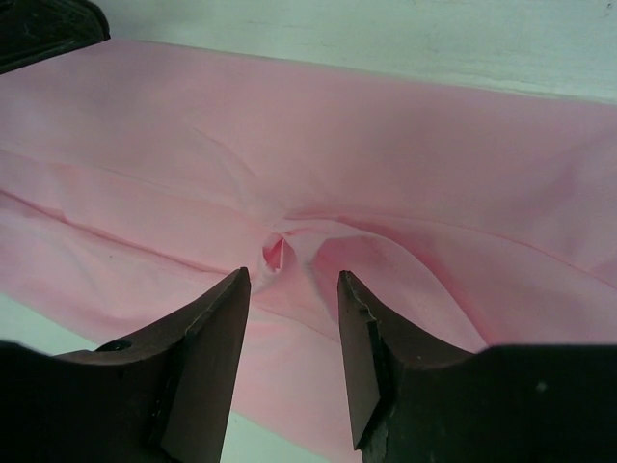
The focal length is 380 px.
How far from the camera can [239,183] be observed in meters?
0.24

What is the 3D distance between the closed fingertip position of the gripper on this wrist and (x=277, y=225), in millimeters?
86

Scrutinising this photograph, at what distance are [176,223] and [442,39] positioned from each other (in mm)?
203

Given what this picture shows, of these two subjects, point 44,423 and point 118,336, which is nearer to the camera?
point 44,423

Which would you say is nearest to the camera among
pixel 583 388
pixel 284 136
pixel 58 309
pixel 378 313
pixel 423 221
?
pixel 583 388

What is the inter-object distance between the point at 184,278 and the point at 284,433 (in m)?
0.14

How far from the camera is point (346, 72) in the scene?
201mm

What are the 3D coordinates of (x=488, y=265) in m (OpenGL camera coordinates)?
(0.092, -0.014, -0.192)

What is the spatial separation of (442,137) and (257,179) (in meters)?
0.11

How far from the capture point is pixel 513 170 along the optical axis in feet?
0.58

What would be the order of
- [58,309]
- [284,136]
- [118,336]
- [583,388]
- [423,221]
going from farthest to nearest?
[58,309] → [118,336] → [284,136] → [423,221] → [583,388]

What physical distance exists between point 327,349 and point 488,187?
0.445 feet

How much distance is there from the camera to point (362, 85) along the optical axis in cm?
19.9

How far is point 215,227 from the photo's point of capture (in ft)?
0.85

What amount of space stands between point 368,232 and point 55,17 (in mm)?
179

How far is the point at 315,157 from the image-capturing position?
8.56 inches

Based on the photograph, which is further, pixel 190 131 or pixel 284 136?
pixel 190 131

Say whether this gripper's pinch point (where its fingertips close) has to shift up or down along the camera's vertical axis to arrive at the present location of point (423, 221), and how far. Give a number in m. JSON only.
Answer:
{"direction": "up", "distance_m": 0.025}

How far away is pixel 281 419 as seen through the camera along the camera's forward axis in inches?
10.67

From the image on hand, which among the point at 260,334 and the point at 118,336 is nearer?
the point at 260,334

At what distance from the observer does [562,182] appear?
6.72 inches

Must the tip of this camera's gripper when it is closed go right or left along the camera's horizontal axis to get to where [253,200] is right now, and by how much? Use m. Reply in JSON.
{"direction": "left", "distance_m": 0.029}

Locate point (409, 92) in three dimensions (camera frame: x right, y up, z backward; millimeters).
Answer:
(51, 73, -190)

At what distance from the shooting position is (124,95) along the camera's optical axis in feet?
0.88

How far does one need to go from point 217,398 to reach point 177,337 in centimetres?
2.8

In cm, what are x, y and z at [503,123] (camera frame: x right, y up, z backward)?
(9.1, 5.3, -17.6)

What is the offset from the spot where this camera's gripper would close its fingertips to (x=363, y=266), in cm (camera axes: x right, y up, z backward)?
(3.7, 0.0, -6.4)
